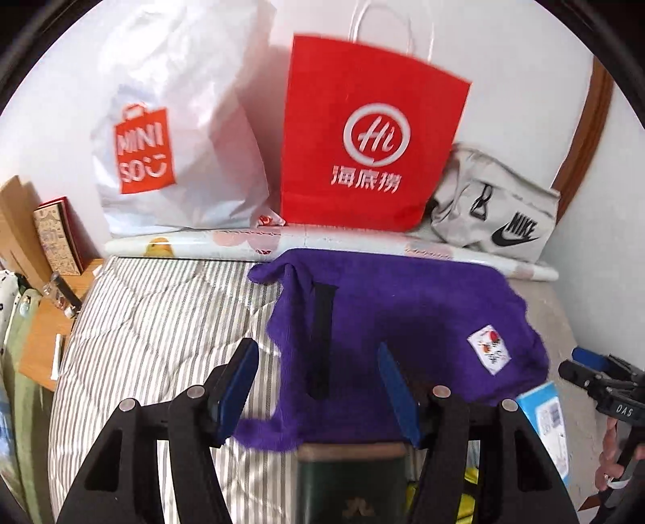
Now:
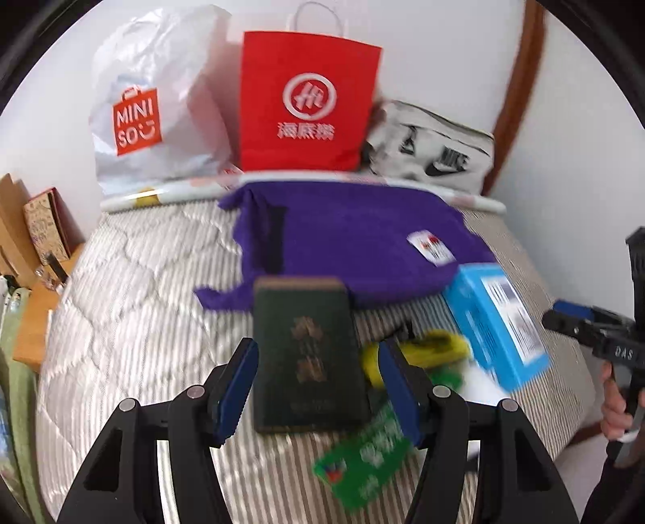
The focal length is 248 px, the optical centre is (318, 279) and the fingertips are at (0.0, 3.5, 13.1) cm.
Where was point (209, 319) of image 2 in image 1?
[239, 450]
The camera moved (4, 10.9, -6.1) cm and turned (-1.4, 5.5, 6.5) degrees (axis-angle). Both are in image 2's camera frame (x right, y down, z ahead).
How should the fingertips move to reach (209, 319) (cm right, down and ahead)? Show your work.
Same point in image 1: (239, 450)
Lens distortion: too large to triangulate
Estimated depth ~ 23.6 cm
Right of the camera ~ -11.3 cm
Down from the camera ~ 4.1 cm
Offset = (right, down, depth) - fingertips = (-11.3, 4.1, 23.6) - (0.0, 3.5, 13.1) = (-11.3, 0.6, 10.5) cm
If I closed now, would that point be between the fingertips? no
